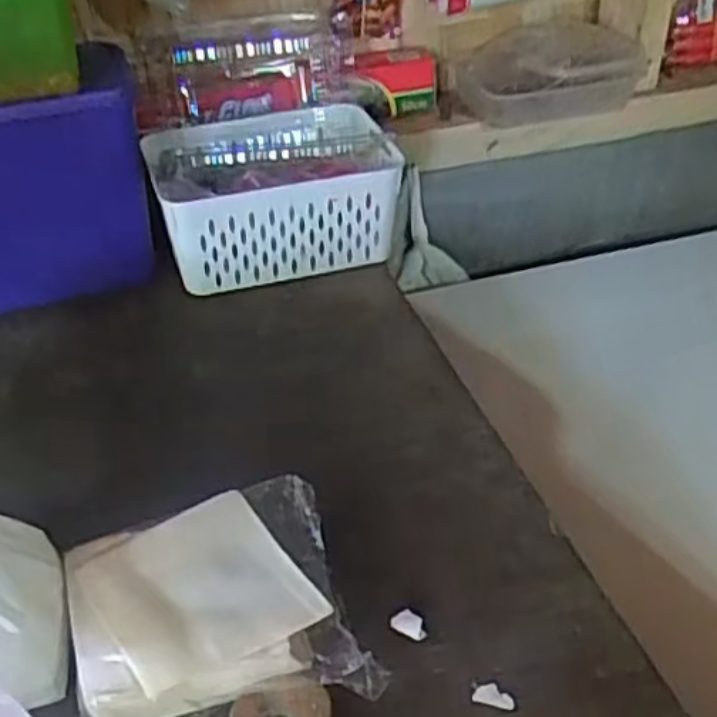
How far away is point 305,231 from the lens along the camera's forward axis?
0.737m

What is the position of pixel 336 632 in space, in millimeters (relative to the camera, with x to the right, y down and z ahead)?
(-11, 138, 425)

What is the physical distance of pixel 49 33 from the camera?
0.618 m

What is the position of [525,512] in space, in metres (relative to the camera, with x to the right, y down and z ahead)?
(0.103, 0.095, 0.531)

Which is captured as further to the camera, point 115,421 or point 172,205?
point 172,205

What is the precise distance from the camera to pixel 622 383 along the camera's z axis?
992 millimetres

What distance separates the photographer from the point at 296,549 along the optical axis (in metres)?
0.463

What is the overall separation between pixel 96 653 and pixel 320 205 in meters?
0.427

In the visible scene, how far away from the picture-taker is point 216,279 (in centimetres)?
74.1

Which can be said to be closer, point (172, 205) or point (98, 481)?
point (98, 481)

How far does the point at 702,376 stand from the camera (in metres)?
1.008

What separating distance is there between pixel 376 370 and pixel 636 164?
19.04 inches

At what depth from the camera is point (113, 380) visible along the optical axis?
0.656 meters

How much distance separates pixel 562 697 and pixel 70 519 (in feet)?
1.076

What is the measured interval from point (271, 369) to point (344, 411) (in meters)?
0.080

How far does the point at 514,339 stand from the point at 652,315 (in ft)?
0.540

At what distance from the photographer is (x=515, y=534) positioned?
51.7cm

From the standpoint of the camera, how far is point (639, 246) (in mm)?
980

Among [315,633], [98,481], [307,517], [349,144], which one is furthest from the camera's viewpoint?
[349,144]

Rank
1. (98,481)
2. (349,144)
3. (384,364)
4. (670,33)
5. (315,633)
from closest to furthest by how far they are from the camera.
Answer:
(315,633) < (98,481) < (384,364) < (349,144) < (670,33)

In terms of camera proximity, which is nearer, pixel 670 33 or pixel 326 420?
pixel 326 420

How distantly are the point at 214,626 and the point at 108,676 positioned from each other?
0.054m

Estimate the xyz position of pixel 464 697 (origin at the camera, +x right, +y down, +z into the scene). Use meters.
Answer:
(0.054, 0.173, 0.431)
